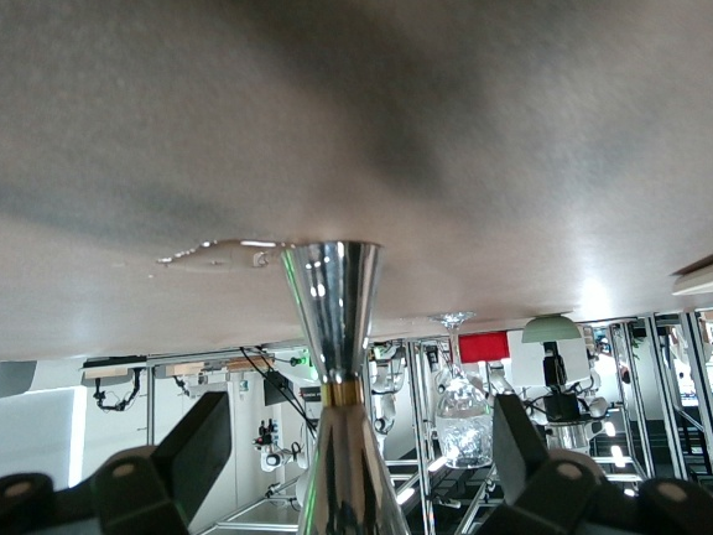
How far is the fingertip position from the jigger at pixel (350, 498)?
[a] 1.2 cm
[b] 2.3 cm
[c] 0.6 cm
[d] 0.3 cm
b

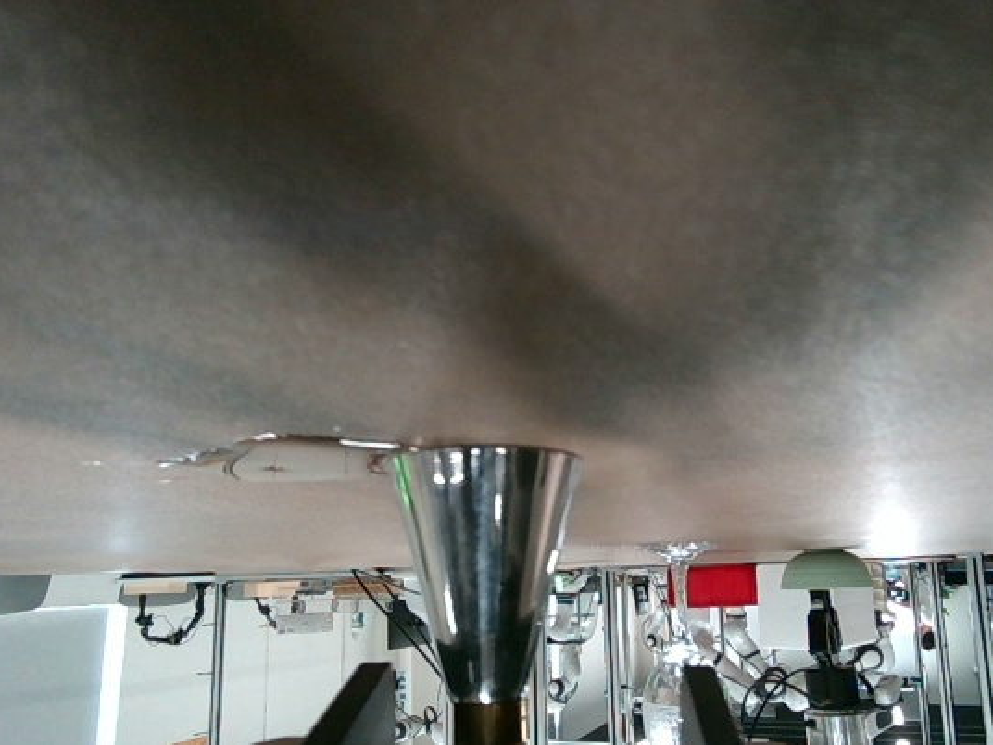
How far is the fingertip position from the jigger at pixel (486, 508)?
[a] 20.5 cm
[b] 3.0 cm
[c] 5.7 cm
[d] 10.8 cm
c

